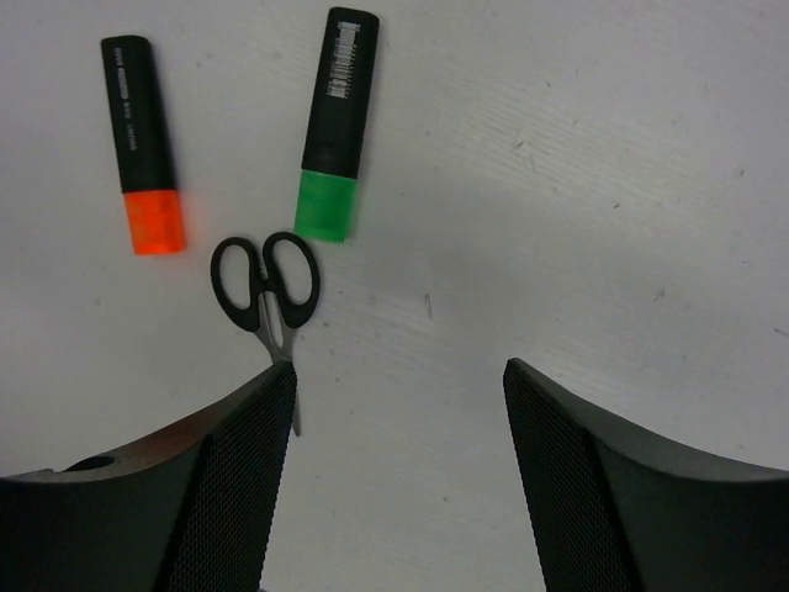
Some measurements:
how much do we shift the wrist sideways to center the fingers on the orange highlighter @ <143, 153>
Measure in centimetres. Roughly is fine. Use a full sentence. Relative to the jaws, the side-to-side position of the orange highlighter @ <143, 153> is 13cm to the left.
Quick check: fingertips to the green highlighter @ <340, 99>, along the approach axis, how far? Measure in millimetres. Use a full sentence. In the pointing direction, the distance still to close between the jaws and the green highlighter @ <340, 99> is 130mm.
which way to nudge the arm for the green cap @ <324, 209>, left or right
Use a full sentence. To reach the green cap @ <324, 209>, the hand has to go left.
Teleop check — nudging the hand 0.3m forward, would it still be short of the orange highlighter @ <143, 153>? no
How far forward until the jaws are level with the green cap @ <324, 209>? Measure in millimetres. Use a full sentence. The approach-axis offset between the TCP and the green cap @ <324, 209> is 101mm.
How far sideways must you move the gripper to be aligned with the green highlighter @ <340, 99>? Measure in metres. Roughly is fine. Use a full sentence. Laterally, the green highlighter @ <340, 99> lies away from the gripper tips by 0.03m to the left.
